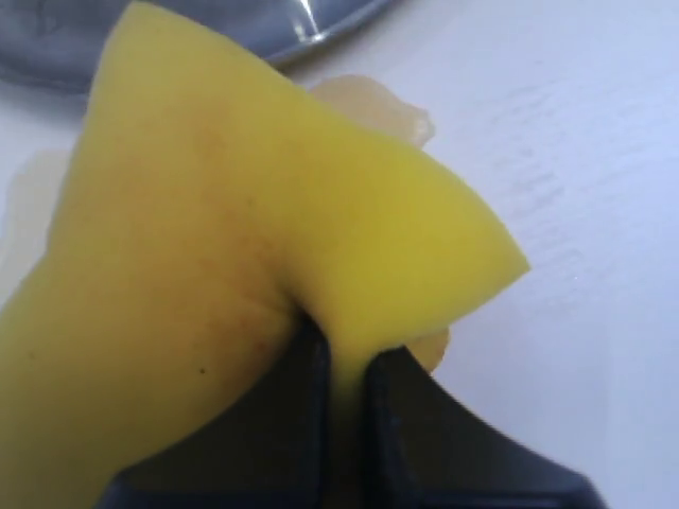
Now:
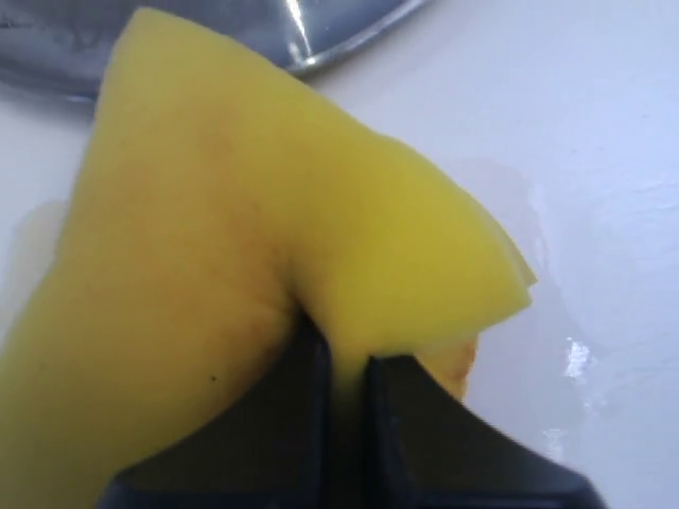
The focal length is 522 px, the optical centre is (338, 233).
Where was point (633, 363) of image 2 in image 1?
[548, 274]
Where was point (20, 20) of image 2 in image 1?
out of view
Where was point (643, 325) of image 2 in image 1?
[555, 238]
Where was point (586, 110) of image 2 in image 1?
[491, 41]
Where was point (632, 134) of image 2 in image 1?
[536, 58]
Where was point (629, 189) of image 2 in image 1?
[536, 111]
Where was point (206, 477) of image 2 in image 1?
on the gripper
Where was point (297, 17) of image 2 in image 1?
out of view
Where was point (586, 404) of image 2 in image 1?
[505, 316]
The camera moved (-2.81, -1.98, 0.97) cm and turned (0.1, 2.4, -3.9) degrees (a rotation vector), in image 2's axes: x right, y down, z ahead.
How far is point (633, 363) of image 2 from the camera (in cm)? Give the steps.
In image 1: (548, 274)
Lens distortion: small
Without the rotation = (548, 274) rotated by (-0.1, -2.4, 3.9) degrees = (520, 288)
Disparity in x = 520 - 633 = -113 px
Pixels from centre = 520 - 338 = 182 px
Depth = (focal length * move right - pixels from centre * move ahead) / disparity = (522 * (-2.81) - 182 * 0.97) / (-113) = (-1466.82 - 176.54) / (-113) = -1643.36 / (-113) = 14.5 cm
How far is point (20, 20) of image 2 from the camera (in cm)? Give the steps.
In image 1: out of view, so can't triangulate
Estimated depth ~ 17.3 cm
